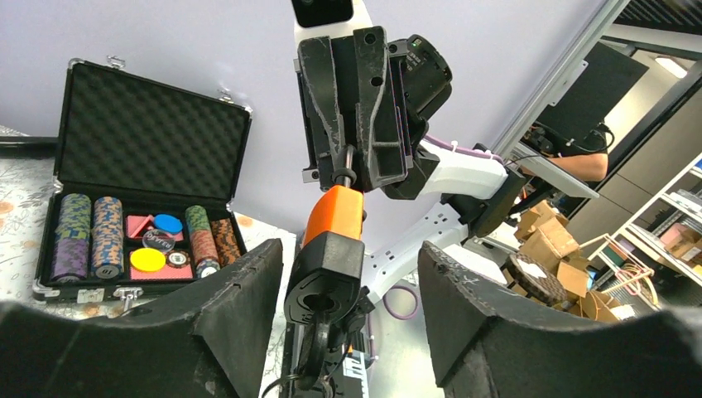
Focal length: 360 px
Find the distance between the spot at pixel column 295, row 133 and the camera. Approx. 77.1 cm
Work out how far the spot at pixel column 462, row 102 is from the spot at pixel column 413, row 308. Approx. 47.4 cm
Next, the distance between the spot at pixel column 159, row 286 and the spot at pixel column 295, row 133. Approx. 40.3 cm
Estimate depth: the spot at pixel column 159, row 286. Approx. 52.1 cm
Which object has the greater depth, the spot at pixel column 565, row 222 or the spot at pixel column 413, row 308? The spot at pixel column 565, row 222
